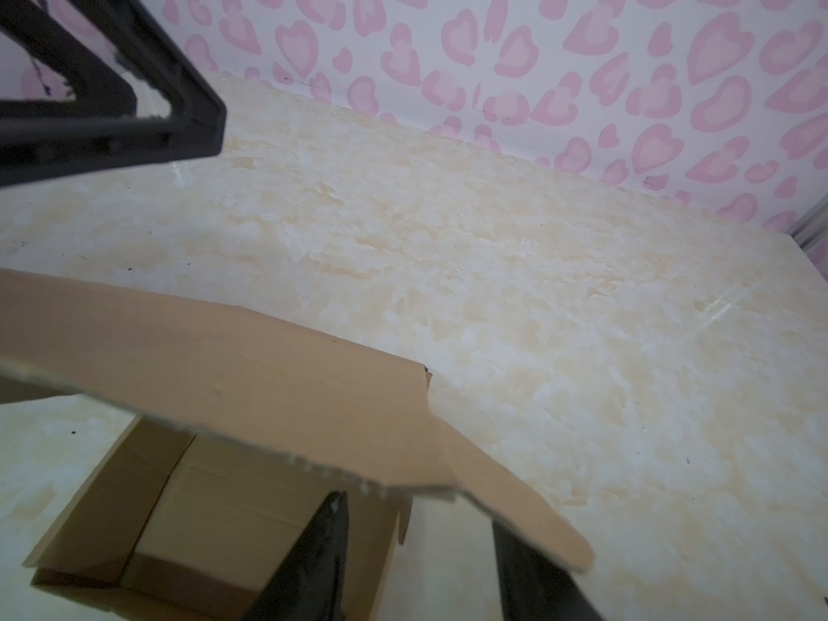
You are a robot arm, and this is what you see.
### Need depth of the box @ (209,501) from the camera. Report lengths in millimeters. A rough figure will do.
223

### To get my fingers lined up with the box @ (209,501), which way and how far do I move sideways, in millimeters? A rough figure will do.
left by 132

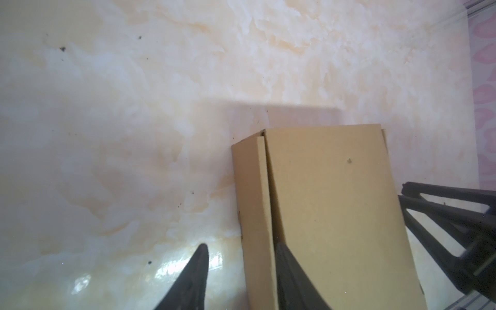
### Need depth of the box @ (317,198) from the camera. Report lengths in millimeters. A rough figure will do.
130

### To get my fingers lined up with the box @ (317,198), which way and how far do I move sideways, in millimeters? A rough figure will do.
right by 58

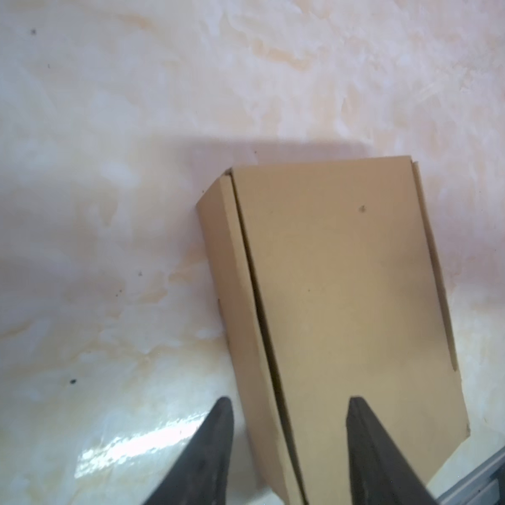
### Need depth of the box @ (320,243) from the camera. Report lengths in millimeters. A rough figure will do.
154

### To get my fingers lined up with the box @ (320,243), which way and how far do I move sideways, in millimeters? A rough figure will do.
right by 19

